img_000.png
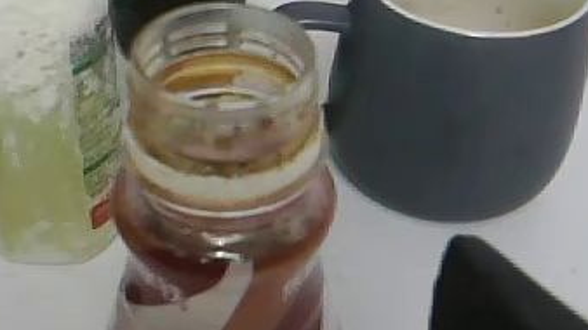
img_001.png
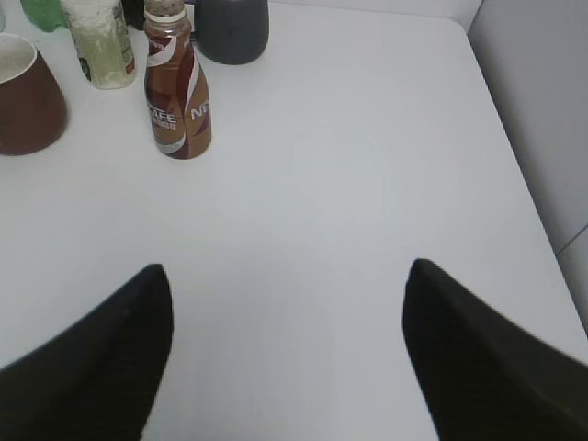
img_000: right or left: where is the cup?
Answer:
right
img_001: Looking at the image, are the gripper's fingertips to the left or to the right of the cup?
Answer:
right
